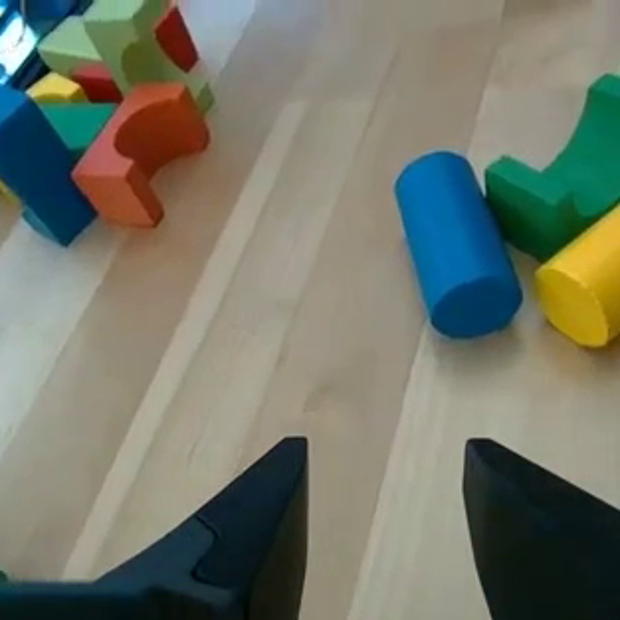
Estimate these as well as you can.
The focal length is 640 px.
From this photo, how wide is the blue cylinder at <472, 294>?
Approximately 2.8 cm
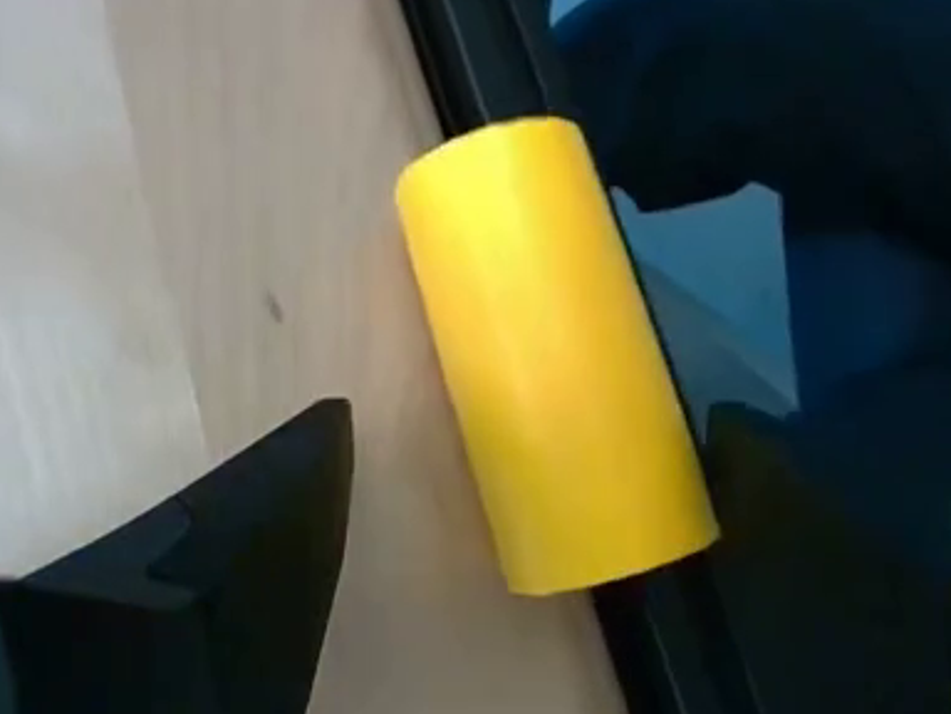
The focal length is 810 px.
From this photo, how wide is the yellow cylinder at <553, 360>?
Approximately 2.9 cm
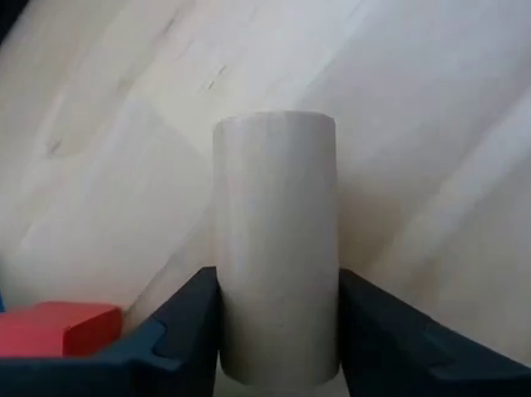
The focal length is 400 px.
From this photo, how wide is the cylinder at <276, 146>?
Approximately 2.7 cm
